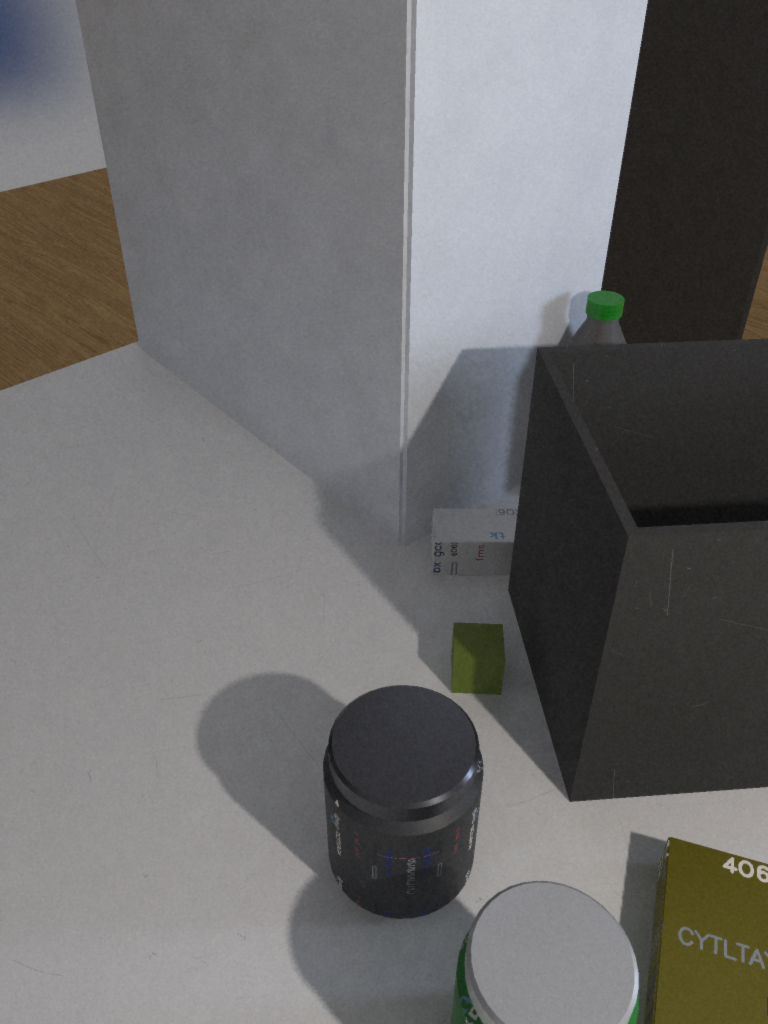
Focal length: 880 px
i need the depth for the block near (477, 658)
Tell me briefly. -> Roughly 24.1 in.
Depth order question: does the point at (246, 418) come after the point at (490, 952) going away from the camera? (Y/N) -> Y
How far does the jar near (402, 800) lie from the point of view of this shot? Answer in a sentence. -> It's roughly 17.3 in from the lens.
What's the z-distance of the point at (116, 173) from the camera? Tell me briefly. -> Close to 35.9 in.
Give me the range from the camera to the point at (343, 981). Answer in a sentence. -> I'd say 18.7 in.
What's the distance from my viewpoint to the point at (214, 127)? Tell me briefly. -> 28.7 in, roughly.
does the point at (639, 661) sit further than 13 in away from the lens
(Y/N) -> Y
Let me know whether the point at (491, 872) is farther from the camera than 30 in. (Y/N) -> N
